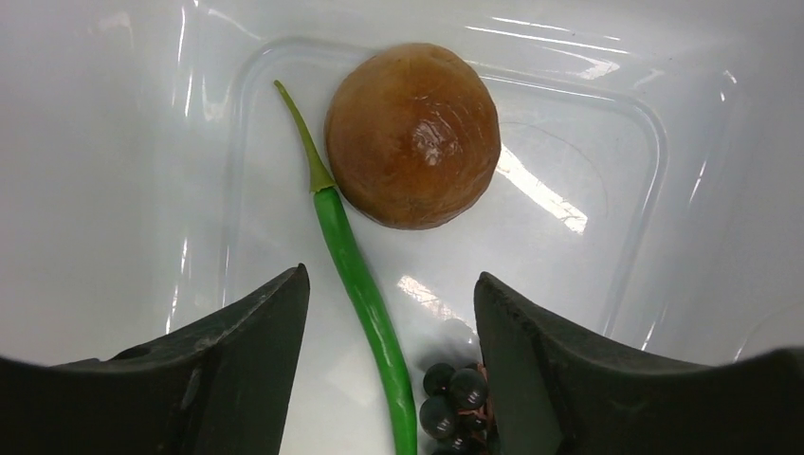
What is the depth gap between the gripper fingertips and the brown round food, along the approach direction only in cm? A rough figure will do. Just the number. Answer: 5
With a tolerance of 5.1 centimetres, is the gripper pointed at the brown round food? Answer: yes
